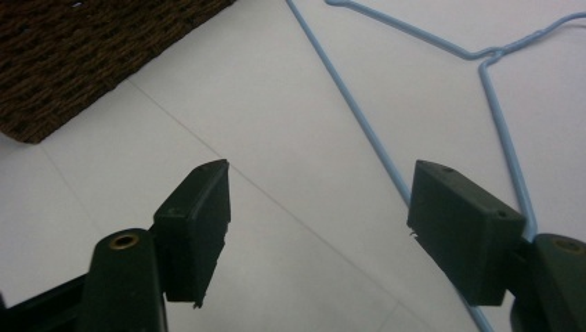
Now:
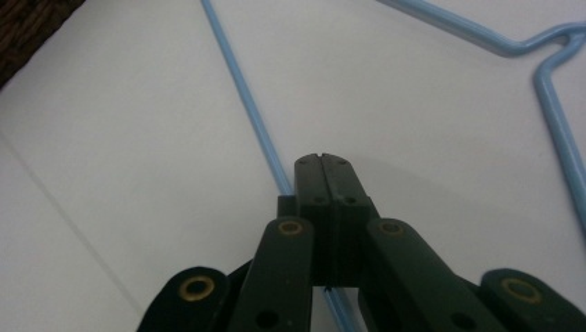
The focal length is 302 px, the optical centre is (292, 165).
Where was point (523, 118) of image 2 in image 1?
[472, 86]
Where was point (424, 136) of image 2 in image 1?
[422, 92]
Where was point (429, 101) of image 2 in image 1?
[425, 77]
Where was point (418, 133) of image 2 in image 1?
[418, 90]
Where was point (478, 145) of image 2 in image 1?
[450, 96]
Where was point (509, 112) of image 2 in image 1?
[465, 83]
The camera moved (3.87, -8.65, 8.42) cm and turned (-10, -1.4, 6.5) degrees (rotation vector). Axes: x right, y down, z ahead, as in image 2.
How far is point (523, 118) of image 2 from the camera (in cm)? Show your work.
In image 1: (472, 86)
Lens distortion: small
Without the rotation = (472, 86) rotated by (10, 1.4, -6.5) degrees = (481, 2)
Shift in y = 2 - 118 = -116 px
Pixels from centre = 2 - 165 = -163 px
Depth = (focal length * move down - pixels from centre * move ahead) / shift = (302 * (-8.65) - (-163) * 8.42) / (-116) = (-2612.3 - (-1372.46)) / (-116) = -1239.84 / (-116) = 10.7 cm
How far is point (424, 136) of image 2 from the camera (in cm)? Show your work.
In image 1: (422, 92)
Lens distortion: small
Without the rotation = (422, 92) rotated by (10, 1.4, -6.5) degrees = (427, 16)
Shift in y = 16 - 136 = -120 px
Pixels from centre = 16 - 165 = -149 px
Depth = (focal length * move down - pixels from centre * move ahead) / shift = (302 * (-8.65) - (-149) * 8.42) / (-120) = (-2612.3 - (-1254.58)) / (-120) = -1357.72 / (-120) = 11.3 cm
